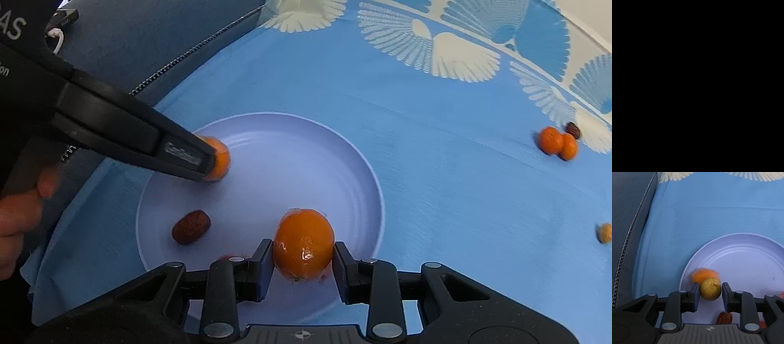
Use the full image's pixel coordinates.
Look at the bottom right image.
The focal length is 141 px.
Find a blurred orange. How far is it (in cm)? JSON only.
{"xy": [704, 274], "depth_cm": 18.6}
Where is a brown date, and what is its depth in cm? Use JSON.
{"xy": [724, 318], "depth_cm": 17.7}
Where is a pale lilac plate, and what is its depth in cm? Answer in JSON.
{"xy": [753, 261], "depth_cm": 22.9}
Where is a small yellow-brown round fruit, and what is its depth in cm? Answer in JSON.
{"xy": [711, 289], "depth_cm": 16.1}
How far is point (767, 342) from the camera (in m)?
0.048
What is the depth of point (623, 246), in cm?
20.7
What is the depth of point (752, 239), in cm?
23.5
